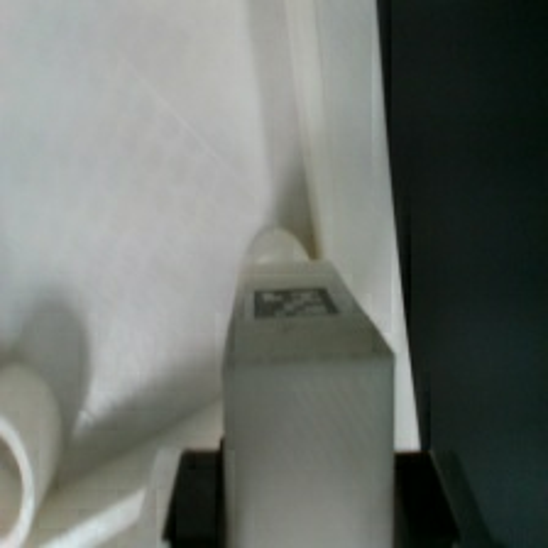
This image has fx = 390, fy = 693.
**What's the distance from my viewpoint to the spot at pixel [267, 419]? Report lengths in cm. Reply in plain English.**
In this image, the depth of the spot at pixel [267, 419] is roughly 7.1 centimeters.

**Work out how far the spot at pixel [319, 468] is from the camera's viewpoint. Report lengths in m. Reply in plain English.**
The range from the camera to the spot at pixel [319, 468] is 0.072 meters.

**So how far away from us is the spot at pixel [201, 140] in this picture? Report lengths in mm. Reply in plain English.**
From where the picture was taken, the spot at pixel [201, 140] is about 154 millimeters away.

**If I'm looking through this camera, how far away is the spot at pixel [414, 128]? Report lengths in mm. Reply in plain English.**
From the lens, the spot at pixel [414, 128] is about 165 millimeters away.

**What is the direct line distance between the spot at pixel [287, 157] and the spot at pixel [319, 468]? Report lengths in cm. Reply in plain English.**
The distance separating the spot at pixel [287, 157] and the spot at pixel [319, 468] is roughly 9.8 centimeters.

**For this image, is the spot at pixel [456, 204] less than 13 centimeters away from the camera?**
No

